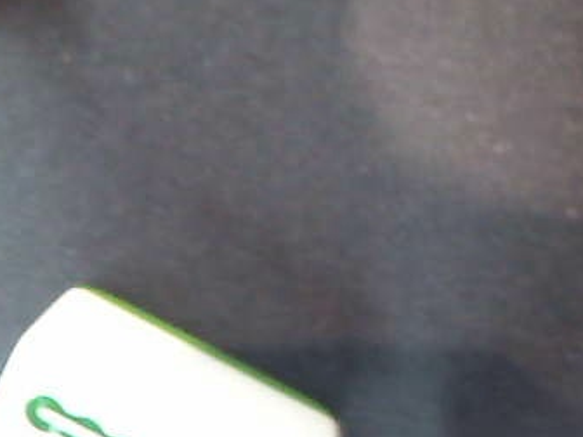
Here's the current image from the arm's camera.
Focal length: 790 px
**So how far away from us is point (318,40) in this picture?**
4.1 inches

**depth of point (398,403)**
4.6 inches

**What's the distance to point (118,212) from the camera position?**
4.5 inches

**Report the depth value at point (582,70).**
4.0 inches

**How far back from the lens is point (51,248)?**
4.6 inches

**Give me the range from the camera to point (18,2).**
4.2 inches

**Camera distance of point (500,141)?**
4.2 inches

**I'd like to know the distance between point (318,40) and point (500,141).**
1.1 inches

